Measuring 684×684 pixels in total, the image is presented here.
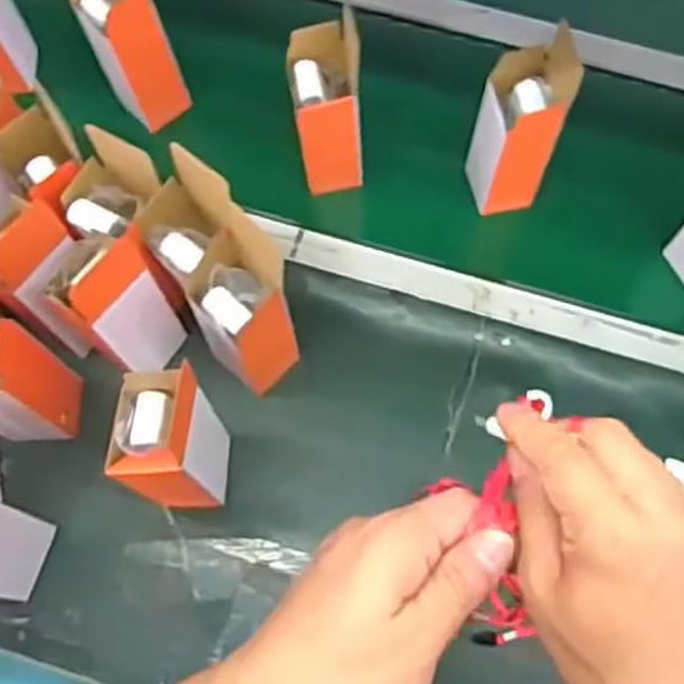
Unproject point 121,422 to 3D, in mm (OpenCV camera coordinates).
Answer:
(-162, 55, 640)

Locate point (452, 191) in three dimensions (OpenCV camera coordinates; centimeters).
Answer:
(13.8, -18.8, 99.1)

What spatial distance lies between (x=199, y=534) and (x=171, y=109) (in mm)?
449

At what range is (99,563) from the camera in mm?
766

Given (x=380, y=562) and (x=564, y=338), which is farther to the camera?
(x=564, y=338)

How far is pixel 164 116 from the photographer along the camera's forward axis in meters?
0.897

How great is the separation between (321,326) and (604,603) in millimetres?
531

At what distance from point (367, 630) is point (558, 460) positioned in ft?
0.337

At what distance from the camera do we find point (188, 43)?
90.1cm

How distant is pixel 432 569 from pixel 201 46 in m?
0.719

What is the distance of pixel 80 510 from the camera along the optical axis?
78.2cm

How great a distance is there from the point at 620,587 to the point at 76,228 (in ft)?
1.693

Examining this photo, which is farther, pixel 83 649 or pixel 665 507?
pixel 83 649

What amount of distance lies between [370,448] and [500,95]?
36.4cm

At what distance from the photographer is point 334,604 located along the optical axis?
35.5 cm

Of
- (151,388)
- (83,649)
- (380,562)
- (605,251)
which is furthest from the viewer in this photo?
(605,251)

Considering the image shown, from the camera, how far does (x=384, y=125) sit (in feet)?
3.246

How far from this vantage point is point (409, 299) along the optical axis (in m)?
0.841

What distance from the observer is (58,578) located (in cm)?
76.7

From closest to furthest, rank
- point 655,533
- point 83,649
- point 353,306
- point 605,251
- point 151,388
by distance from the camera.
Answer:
1. point 655,533
2. point 151,388
3. point 83,649
4. point 353,306
5. point 605,251

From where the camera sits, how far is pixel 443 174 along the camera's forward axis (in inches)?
38.95

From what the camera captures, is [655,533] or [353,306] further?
[353,306]

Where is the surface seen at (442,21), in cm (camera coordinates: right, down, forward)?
(12.1, -38.8, 94.0)
